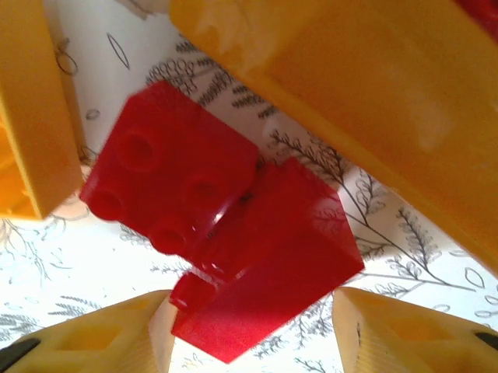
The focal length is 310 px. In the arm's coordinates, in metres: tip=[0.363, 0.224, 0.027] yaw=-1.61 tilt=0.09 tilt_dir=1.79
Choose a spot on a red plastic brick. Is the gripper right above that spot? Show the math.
Red plastic brick: pixel (281, 249)
Where the gripper would land: (255, 301)
Error right in the picture ~ 0.007 m
Error up in the picture ~ 0.034 m
Picture right, in the arm's axes = (cos(yaw), sin(yaw)) = (cos(-1.61), sin(-1.61)) = (-0.039, -0.999)
Picture up, in the arm's axes = (-sin(yaw), cos(yaw)) = (0.999, -0.039)
Move = error right * picture right + error up * picture up = 0.007 * (-0.039, -0.999) + 0.034 * (0.999, -0.039) = (0.034, -0.008) m
Goal = tip + move = (0.363, 0.224) + (0.034, -0.008) = (0.397, 0.216) m
Length of the move = sqrt(0.034**2 + (-0.008)**2) = 0.035 m
Lined up (within 0.02 m)? 0.035 >= 0.02, so no
